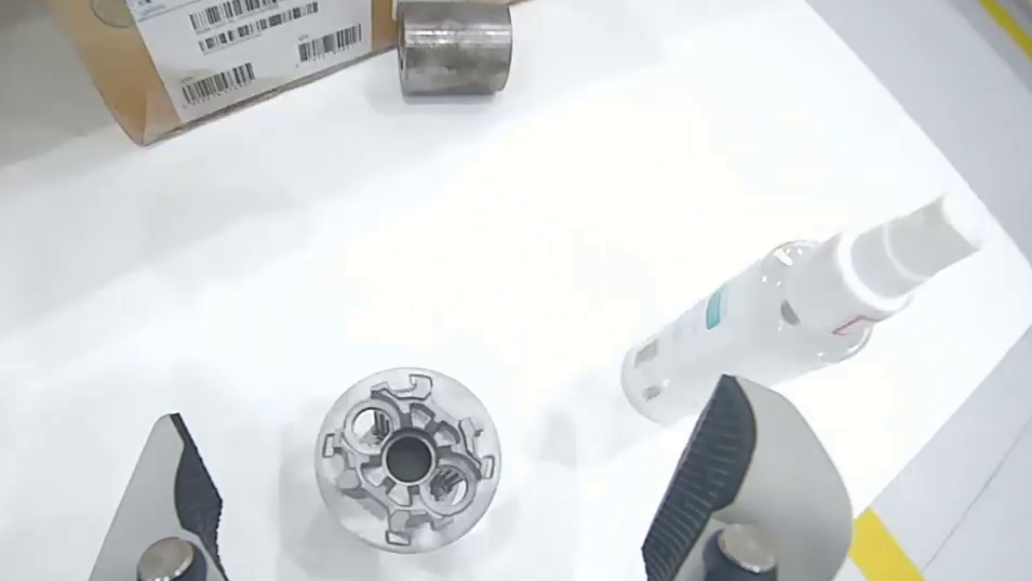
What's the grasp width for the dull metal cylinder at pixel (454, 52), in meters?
Best guess: 0.054 m.

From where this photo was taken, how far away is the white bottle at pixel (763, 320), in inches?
About 6.1 in from the camera.

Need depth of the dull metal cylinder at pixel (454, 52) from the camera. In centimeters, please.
Close to 23.5 cm.

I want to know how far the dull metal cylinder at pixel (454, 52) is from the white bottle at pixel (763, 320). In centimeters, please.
18.2 cm or so.

